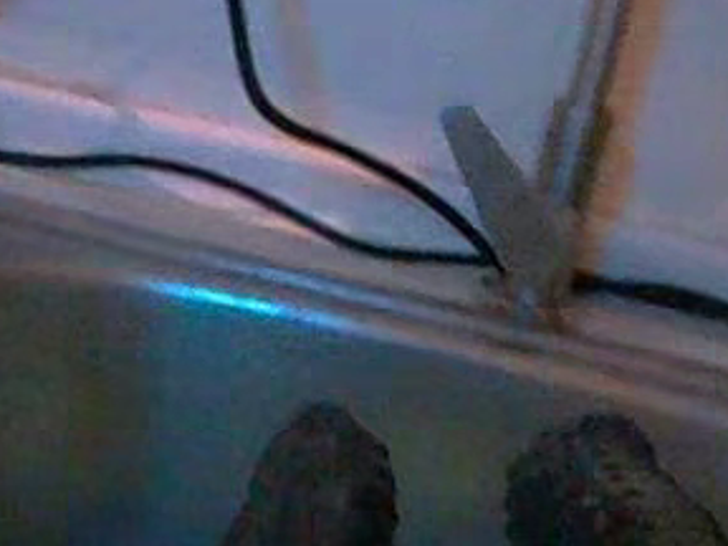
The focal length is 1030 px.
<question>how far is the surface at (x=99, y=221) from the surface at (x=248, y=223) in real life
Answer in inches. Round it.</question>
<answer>roughly 3 in</answer>
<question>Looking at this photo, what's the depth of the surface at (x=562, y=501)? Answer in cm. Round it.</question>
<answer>roughly 9 cm</answer>
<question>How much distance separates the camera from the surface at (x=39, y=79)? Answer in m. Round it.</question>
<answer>roughly 0.49 m</answer>
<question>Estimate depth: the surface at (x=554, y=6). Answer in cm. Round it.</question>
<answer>roughly 43 cm</answer>
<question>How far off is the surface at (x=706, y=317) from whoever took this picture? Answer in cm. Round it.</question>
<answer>roughly 46 cm</answer>
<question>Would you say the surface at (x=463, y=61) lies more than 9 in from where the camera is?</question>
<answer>yes</answer>
